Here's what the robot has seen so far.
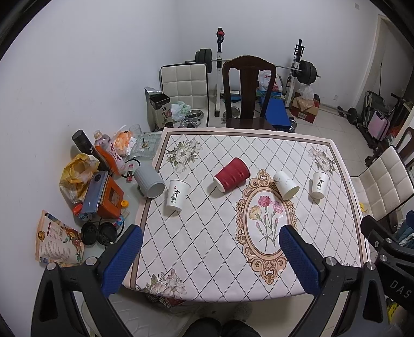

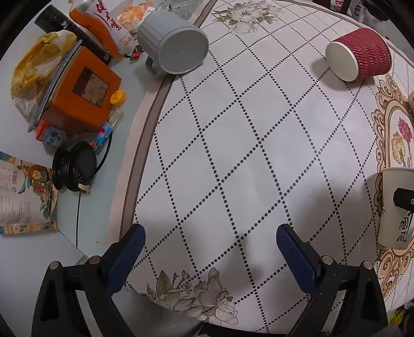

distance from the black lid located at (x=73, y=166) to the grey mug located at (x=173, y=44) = 265 millimetres
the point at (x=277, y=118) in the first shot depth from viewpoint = 1649 millimetres
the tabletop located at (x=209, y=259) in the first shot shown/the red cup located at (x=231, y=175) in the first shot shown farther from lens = the red cup
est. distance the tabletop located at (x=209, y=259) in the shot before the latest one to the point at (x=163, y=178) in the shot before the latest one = 341 millimetres
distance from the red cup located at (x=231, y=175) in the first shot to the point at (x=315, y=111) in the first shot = 2062 millimetres
